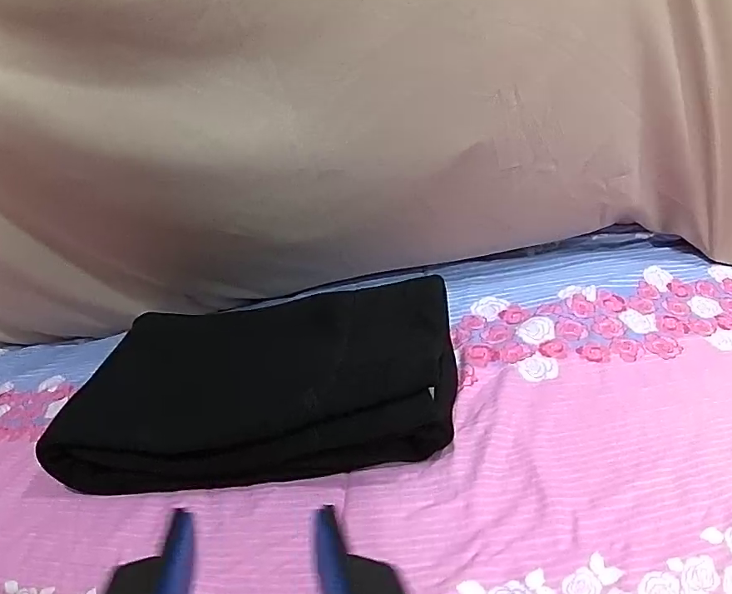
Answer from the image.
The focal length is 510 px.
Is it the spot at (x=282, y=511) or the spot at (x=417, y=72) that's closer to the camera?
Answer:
the spot at (x=282, y=511)
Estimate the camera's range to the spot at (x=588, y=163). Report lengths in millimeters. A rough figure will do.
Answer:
roughly 450 millimetres
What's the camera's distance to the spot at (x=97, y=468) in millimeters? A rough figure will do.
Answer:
roughly 317 millimetres
